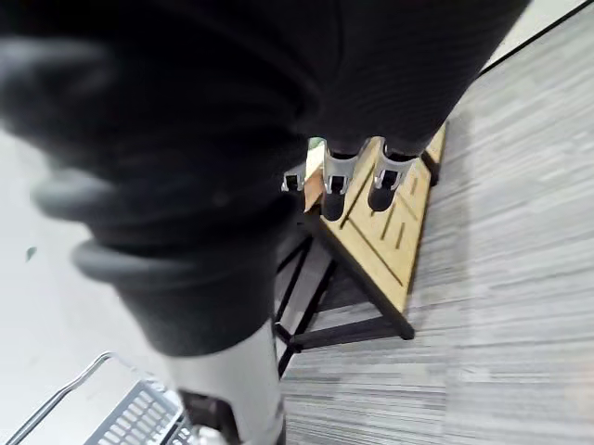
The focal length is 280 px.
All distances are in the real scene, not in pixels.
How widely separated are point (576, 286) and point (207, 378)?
0.779 m

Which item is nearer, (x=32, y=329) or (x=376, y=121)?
(x=376, y=121)

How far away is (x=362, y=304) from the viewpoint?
0.988m

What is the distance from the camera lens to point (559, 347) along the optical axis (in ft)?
1.687

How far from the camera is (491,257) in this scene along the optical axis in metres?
0.758

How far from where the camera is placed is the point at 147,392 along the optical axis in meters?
0.643

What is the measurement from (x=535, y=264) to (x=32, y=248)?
4.442ft

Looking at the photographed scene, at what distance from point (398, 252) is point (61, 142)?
945 millimetres

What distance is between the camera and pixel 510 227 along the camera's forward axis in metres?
0.783

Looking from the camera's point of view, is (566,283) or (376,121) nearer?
(376,121)

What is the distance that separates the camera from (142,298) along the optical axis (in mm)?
65

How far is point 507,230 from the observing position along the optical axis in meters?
0.781

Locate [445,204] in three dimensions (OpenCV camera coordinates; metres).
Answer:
(0.573, -0.108, 1.037)

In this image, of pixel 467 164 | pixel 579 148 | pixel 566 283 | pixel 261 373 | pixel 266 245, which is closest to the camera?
pixel 266 245

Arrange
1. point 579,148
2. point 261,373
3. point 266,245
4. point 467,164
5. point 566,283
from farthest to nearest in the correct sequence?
1. point 467,164
2. point 579,148
3. point 566,283
4. point 261,373
5. point 266,245

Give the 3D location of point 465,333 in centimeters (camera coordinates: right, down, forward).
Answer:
(41.6, 23.6, 66.4)

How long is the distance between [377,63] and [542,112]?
136.3 cm

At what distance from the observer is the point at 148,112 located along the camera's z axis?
0.154 ft

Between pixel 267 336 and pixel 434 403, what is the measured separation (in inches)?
27.08

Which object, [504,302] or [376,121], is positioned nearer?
[376,121]

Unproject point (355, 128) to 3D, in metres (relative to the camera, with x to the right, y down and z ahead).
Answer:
(0.021, -0.033, 0.088)

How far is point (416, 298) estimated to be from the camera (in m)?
0.835

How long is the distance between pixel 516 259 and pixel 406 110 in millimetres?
828
